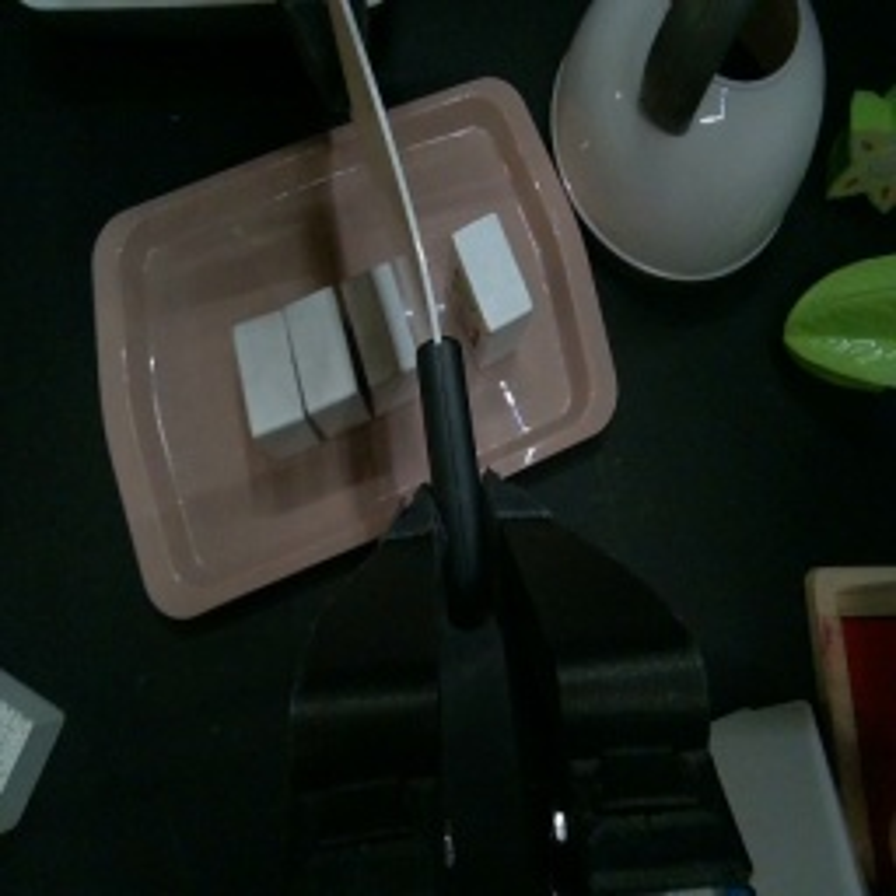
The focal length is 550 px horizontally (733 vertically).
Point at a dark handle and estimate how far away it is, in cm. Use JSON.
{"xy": [687, 71], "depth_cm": 21.1}
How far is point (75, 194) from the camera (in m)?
0.285
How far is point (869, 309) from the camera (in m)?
0.258
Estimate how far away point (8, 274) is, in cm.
27.4
